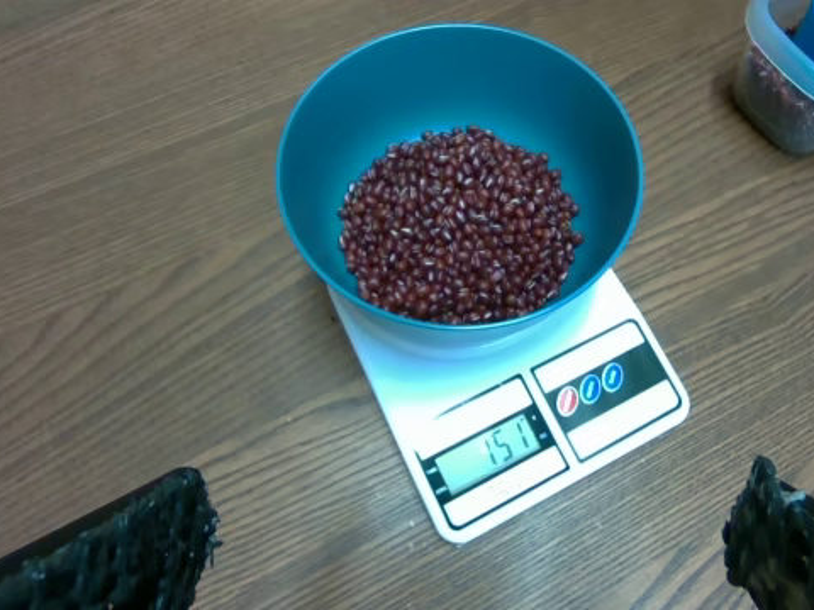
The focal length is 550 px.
(1) Estimate the round bright blue bowl located at column 455, row 75's real width, not how big it looks in the image.
A. 32.2 cm
B. 8.5 cm
C. 62.6 cm
D. 16.6 cm
Solution: D
